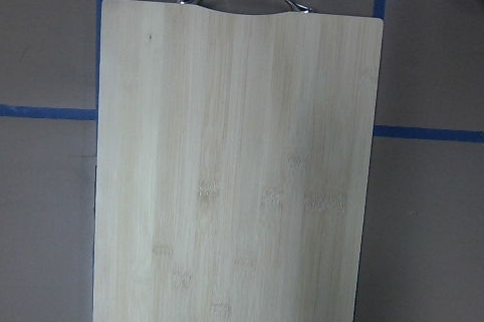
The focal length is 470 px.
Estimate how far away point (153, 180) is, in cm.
41.9
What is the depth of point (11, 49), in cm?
41.5
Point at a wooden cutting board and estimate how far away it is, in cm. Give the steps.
Position in the image: (237, 117)
Edges: (96, 181), (364, 200)
Span in the image = √((364 - 96)² + (200 - 181)²) = 269 px
Physical span ≈ 24.2 cm
Distance from the camera = focal length · physical span / span in the image = 470 · 24.2 / 269 = 42.3 cm
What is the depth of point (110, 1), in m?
0.40
